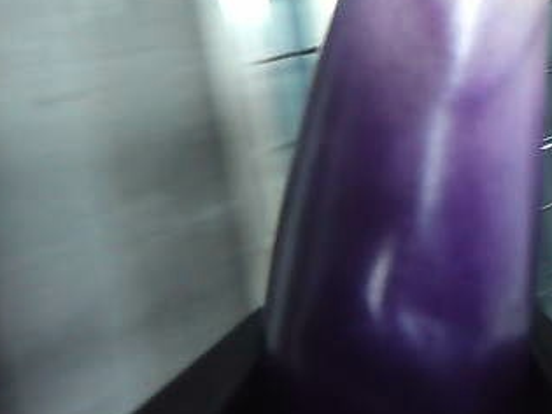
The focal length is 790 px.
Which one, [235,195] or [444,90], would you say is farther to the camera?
[235,195]

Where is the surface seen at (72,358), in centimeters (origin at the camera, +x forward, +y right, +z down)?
(25.8, -6.1, 4.6)

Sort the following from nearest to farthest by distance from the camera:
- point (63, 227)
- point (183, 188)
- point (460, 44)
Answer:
point (460, 44) < point (63, 227) < point (183, 188)

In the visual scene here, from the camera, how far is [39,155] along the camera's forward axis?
0.247 meters

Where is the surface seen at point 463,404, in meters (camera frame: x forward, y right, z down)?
(0.085, 0.020, 0.021)

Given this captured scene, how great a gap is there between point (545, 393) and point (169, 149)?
0.194 m

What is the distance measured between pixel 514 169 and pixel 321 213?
2.2 centimetres

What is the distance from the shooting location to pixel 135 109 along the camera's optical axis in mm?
262

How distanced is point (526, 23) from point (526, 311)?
0.033 metres

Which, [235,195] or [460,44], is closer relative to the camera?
[460,44]

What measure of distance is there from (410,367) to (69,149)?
0.188 meters

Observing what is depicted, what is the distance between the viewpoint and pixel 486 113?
84 millimetres

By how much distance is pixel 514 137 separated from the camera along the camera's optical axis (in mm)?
86

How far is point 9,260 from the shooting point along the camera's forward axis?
0.245m

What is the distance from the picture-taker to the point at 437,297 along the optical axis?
8.4 cm

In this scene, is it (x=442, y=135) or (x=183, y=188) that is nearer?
(x=442, y=135)

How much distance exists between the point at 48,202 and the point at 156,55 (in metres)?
0.058

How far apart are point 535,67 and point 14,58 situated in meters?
0.188

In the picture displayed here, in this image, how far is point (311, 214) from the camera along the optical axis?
88 millimetres

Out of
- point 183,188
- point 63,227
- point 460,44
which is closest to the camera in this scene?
point 460,44

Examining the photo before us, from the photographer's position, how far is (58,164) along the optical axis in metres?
0.250

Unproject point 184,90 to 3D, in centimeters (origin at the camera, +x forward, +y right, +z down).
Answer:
(27.1, -3.1, -3.9)

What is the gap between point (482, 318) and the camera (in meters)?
0.085
